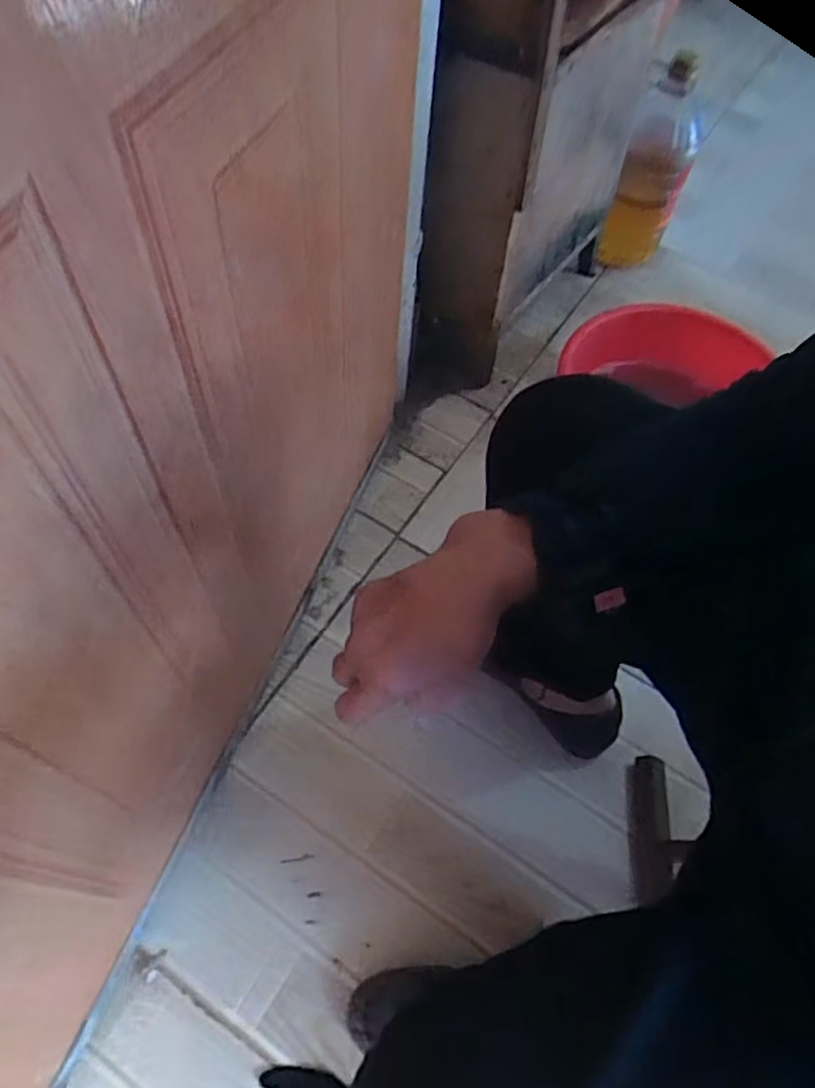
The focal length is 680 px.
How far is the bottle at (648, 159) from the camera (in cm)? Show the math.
Edges: (692, 51), (624, 268)
Actual size ≈ 41.0 cm
Size in the image = √((692 - 624)² + (268 - 51)²) = 227 px
Depth = focal length · actual size / size in the image = 680 · 41.0 / 227 = 122.8 cm
